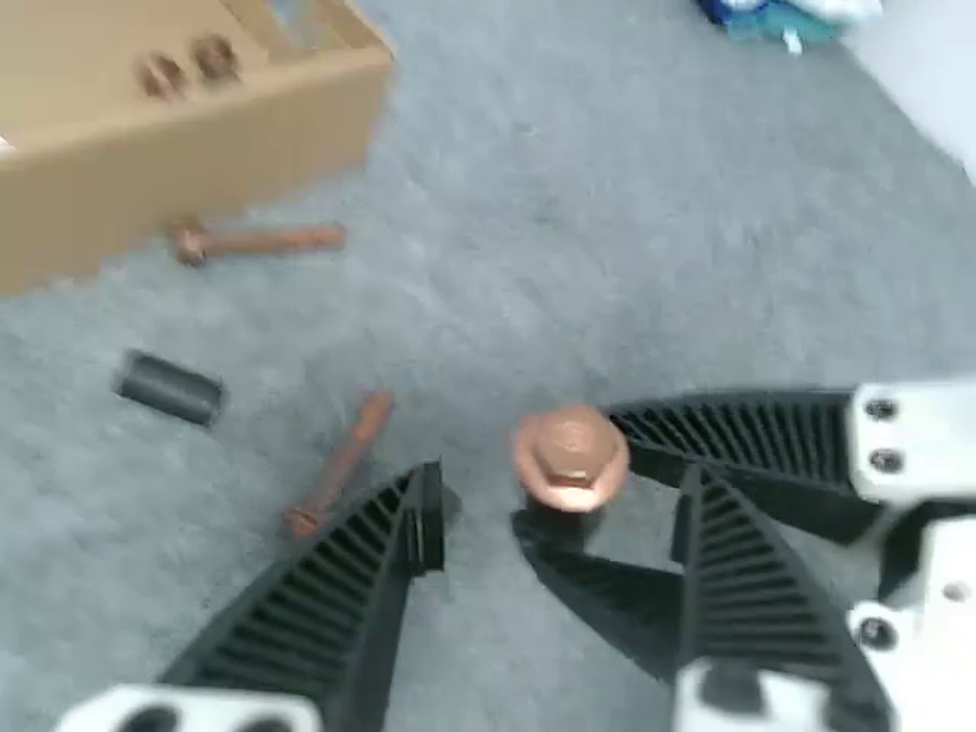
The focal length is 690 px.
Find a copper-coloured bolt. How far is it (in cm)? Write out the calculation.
Pixel: (160, 77)
Opposite edges: (136, 75), (185, 75)
Size in the image = 185 - 136 = 49 px
Actual size ≈ 2.4 cm
Distance = focal length × actual size / size in the image = 690 × 2.4 / 49 = 33.8 cm
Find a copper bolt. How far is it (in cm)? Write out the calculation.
Pixel: (194, 244)
Opposite edges: (173, 244), (343, 244)
Size in the image = 343 - 173 = 170 px
Actual size ≈ 7.5 cm
Distance = focal length × actual size / size in the image = 690 × 7.5 / 170 = 30.4 cm
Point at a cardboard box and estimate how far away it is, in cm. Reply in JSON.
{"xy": [107, 163], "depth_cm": 24.8}
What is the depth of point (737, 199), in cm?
45.6
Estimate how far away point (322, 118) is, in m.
0.305
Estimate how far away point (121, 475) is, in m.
0.249
